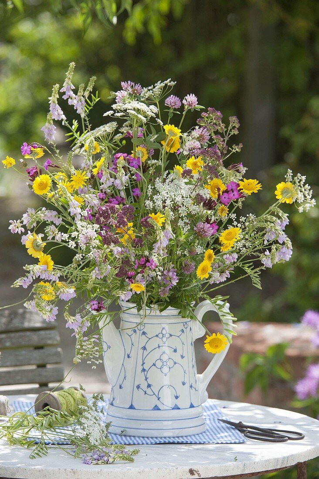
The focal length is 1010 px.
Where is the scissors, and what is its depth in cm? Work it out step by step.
Location: (266, 432)
Opposite edges: (218, 420), (303, 438)
Size in the image = sqrt((303 - 218)**2 + (438 - 420)**2) = 87 px
True size ~ 15.4 cm
Distance from the camera = focal length * true size / size in the image = 1010 * 15.4 / 87 = 178.8 cm
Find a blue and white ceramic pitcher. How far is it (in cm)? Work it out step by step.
Location: (157, 371)
Opposite edges: (147, 436), (167, 308)
Size in the image = sqrt((167 - 147)**2 + (436 - 308)**2) = 130 px
True size ~ 22.8 cm
Distance from the camera = focal length * true size / size in the image = 1010 * 22.8 / 130 = 177.1 cm
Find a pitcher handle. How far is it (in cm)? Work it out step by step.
Location: (200, 333)
Opposite edges: (204, 402), (217, 301)
Size in the image = sqrt((217 - 204)**2 + (402 - 301)**2) = 102 px
True size ~ 18.2 cm
Distance from the camera = focal length * true size / size in the image = 1010 * 18.2 / 102 = 180.2 cm
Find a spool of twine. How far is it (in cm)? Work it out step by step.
Location: (61, 400)
Opposite edges: (34, 403), (86, 397)
Size in the image = sqrt((86 - 34)**2 + (403 - 397)**2) = 52 px
True size ~ 9.4 cm
Distance from the camera = focal length * true size / size in the image = 1010 * 9.4 / 52 = 182.6 cm
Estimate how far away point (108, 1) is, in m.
2.44
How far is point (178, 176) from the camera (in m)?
1.71
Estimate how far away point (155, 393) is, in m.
1.75
